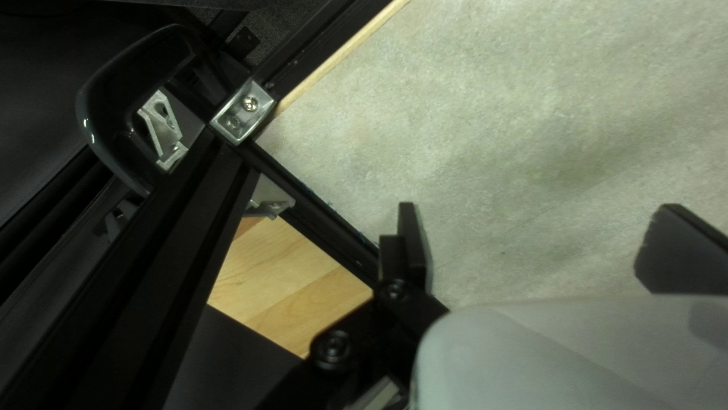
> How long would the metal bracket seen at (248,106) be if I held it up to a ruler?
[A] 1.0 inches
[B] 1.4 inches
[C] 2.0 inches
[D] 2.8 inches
B
